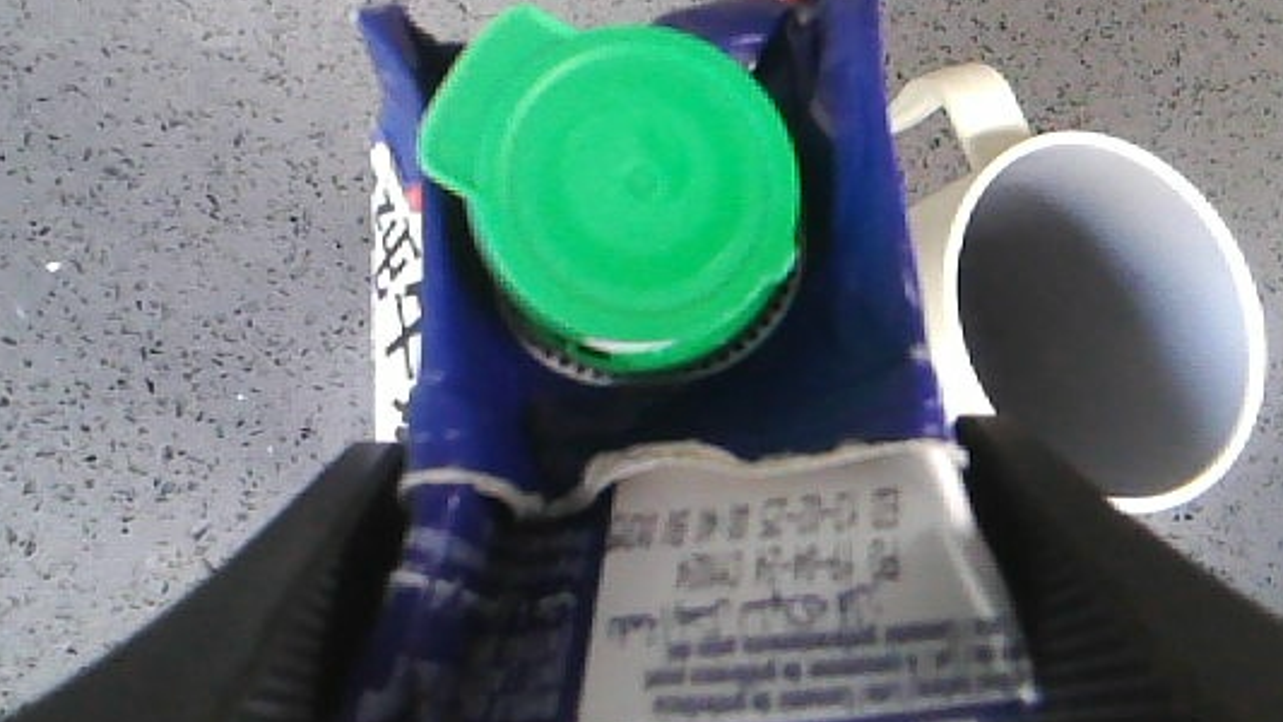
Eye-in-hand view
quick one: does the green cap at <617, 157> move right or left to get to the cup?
Right.
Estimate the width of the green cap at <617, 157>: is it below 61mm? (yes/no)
Yes.
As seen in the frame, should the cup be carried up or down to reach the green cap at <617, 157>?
Up.
